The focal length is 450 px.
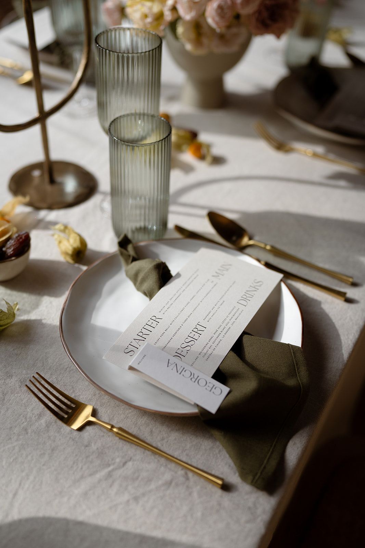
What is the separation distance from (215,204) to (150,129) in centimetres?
23

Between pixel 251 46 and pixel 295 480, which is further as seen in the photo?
pixel 251 46

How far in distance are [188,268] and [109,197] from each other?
29 centimetres

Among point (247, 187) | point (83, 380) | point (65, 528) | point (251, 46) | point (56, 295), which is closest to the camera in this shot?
point (65, 528)

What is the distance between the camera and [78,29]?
3.38 ft

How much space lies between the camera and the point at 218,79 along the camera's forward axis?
1.04 meters

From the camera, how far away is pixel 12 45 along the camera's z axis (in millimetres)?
1201

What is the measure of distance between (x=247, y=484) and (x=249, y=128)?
0.80 meters

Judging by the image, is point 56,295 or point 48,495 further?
point 56,295

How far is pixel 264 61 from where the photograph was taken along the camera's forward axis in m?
1.30

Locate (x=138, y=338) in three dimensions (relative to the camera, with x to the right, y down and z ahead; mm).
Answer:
(-51, 74, 516)

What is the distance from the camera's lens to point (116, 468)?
0.46 m

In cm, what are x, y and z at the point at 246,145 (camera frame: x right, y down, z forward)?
(14, -28, 97)

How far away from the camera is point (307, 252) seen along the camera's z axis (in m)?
0.73

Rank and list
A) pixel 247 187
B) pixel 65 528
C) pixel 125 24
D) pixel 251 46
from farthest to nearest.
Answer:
pixel 251 46, pixel 125 24, pixel 247 187, pixel 65 528

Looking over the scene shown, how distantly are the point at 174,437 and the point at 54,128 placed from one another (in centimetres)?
76

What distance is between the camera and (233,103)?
1101 millimetres

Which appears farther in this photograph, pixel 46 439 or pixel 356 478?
pixel 356 478

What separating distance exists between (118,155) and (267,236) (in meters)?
0.29

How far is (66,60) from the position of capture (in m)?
1.15

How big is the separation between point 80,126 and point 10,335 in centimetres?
59

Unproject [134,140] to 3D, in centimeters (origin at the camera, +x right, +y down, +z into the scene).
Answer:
(-7, -19, 64)

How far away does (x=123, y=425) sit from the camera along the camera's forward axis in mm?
489
